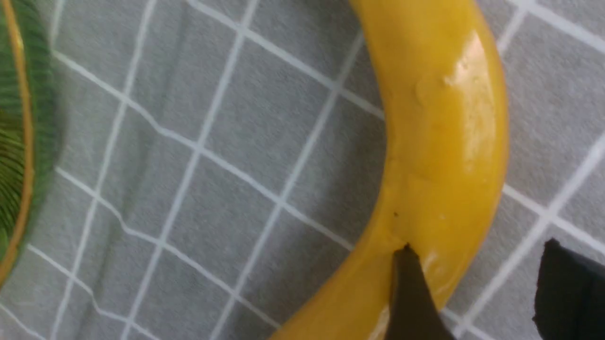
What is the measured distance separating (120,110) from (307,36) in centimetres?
8.6

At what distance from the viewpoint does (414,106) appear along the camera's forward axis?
11.8 cm

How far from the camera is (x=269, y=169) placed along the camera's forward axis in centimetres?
16.7

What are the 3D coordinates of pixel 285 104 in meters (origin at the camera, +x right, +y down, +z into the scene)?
(-0.010, -0.027, 0.158)

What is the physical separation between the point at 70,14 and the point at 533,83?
0.17m

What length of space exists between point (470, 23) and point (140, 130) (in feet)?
0.43

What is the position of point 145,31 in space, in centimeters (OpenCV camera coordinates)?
(-6.4, -5.7, 16.7)

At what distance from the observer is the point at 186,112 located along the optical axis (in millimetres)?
170

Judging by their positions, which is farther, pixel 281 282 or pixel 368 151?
pixel 281 282

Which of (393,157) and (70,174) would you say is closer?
(393,157)

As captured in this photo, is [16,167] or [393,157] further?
[16,167]

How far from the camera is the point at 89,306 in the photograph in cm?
21.3

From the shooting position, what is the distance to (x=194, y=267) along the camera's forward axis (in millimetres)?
188

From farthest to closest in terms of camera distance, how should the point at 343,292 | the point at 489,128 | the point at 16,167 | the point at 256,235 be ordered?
the point at 16,167 → the point at 256,235 → the point at 343,292 → the point at 489,128

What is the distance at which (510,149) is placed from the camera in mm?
140

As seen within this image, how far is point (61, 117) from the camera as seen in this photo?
18.9cm

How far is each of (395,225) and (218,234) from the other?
0.275 ft

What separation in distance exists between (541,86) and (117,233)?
0.18 m

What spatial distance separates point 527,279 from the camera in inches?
5.85

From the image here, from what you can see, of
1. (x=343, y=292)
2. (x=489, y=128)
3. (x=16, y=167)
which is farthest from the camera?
(x=16, y=167)

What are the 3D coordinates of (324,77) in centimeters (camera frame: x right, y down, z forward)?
(0.5, -3.5, 15.2)

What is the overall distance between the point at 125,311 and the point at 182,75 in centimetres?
11.8

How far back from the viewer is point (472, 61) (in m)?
0.11
